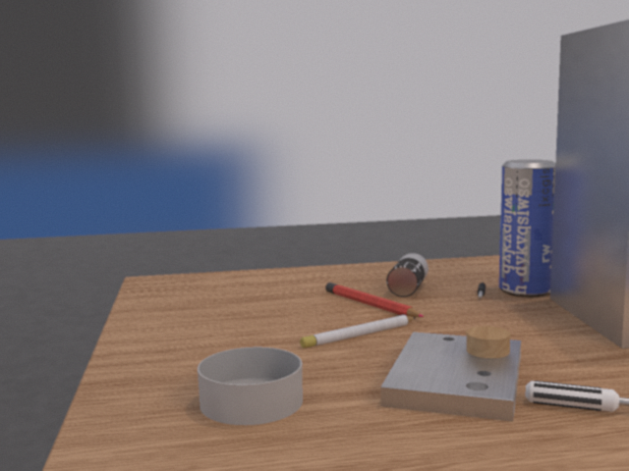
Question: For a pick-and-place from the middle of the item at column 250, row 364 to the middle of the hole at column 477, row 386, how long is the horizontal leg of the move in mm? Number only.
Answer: 147

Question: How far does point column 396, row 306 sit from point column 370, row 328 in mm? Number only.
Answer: 62

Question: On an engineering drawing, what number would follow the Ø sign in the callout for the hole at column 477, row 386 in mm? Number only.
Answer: 14

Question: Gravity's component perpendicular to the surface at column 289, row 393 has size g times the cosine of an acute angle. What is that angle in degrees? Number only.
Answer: 89

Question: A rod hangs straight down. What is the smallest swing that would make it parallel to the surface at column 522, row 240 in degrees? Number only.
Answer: 0

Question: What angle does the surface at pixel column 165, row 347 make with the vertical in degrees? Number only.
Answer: 90

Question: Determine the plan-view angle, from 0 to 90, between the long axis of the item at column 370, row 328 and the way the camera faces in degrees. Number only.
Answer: 59

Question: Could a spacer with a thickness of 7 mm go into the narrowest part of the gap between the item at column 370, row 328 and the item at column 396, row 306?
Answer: nope

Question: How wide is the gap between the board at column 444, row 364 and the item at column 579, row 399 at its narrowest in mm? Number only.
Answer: 6

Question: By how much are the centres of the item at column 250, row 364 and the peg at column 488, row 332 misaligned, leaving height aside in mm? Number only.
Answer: 177

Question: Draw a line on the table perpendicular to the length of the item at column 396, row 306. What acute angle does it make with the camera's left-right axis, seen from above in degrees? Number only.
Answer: 37

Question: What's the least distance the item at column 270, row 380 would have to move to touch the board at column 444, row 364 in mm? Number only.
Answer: 52

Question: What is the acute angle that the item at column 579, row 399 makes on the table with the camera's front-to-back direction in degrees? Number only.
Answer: 70

